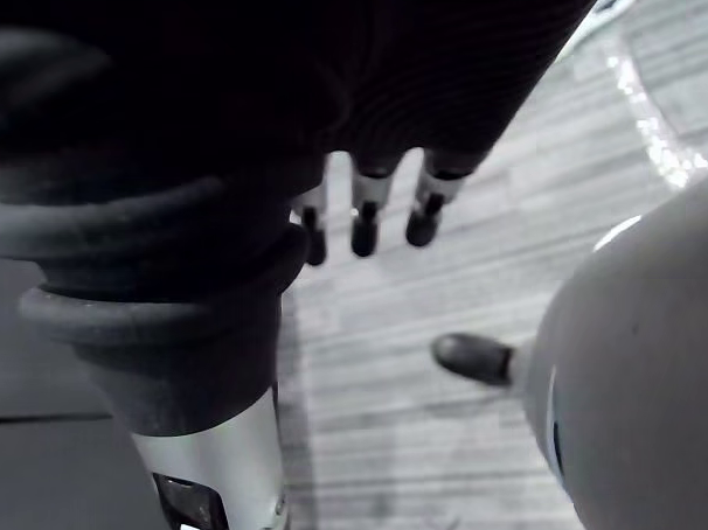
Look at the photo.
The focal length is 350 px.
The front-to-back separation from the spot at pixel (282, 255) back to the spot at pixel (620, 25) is 0.452 m.
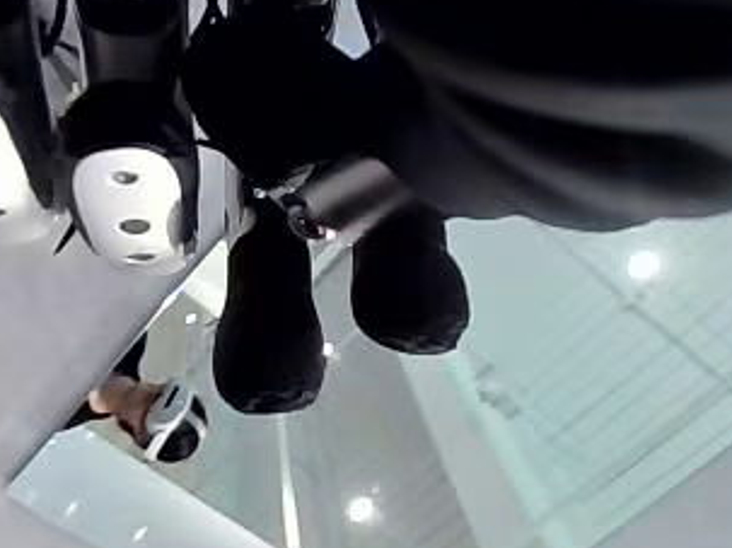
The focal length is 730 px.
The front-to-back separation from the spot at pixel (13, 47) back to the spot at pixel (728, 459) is 0.822 m.
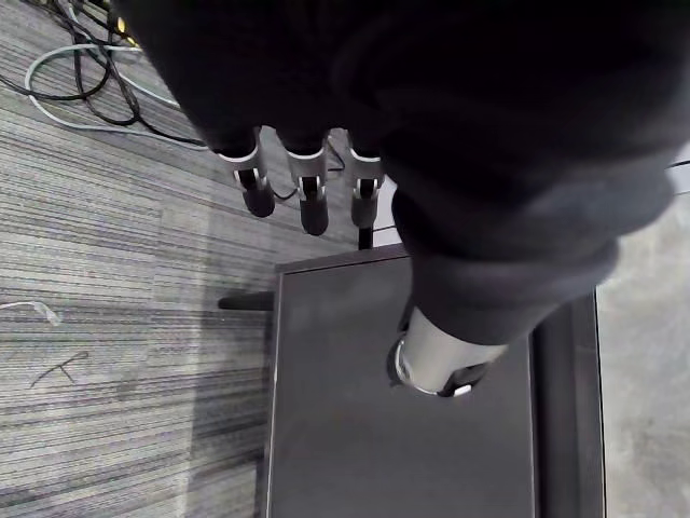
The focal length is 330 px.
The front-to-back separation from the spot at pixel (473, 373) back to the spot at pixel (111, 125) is 0.354 m.
